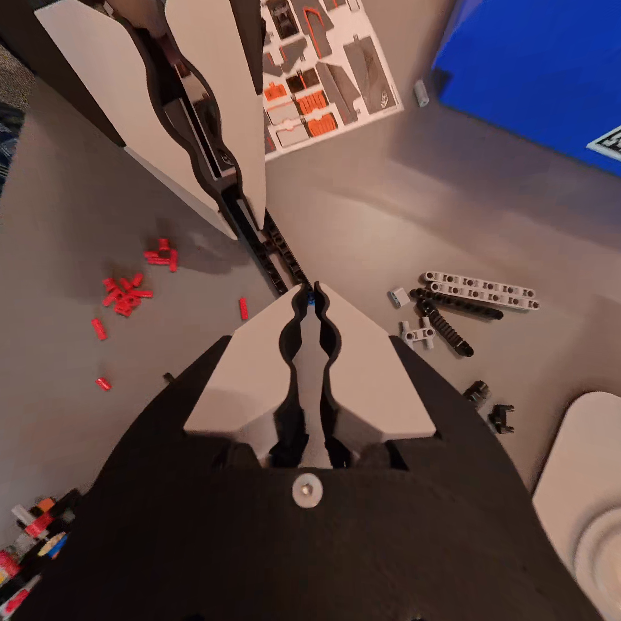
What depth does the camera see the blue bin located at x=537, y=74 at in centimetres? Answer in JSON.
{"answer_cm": 16.2}
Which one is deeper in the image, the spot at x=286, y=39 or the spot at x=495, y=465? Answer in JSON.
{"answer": "spot at x=286, y=39"}
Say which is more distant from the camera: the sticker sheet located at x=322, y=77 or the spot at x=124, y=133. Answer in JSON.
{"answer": "sticker sheet located at x=322, y=77"}
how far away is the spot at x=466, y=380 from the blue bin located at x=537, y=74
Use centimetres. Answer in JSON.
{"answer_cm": 20.7}
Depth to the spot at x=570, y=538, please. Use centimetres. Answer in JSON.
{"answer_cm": 20.0}
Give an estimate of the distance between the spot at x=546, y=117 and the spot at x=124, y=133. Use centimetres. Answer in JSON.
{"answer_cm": 26.9}
